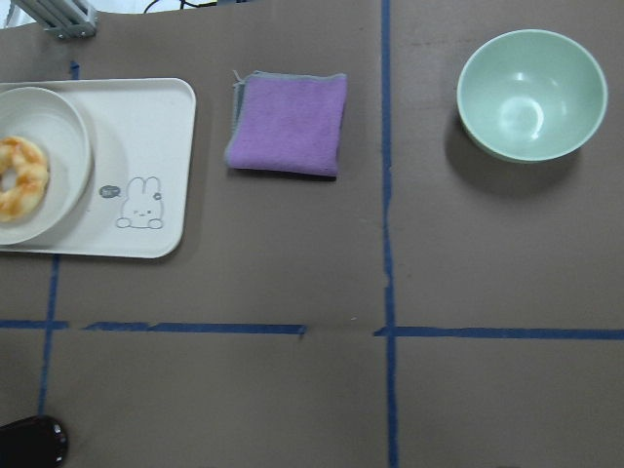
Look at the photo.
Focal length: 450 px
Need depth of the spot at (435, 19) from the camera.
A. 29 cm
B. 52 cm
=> B
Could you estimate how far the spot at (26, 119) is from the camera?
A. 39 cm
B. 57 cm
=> B
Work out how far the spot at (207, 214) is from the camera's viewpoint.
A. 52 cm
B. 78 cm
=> A
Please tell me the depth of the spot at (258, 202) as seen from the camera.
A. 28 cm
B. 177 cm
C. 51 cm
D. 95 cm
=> C
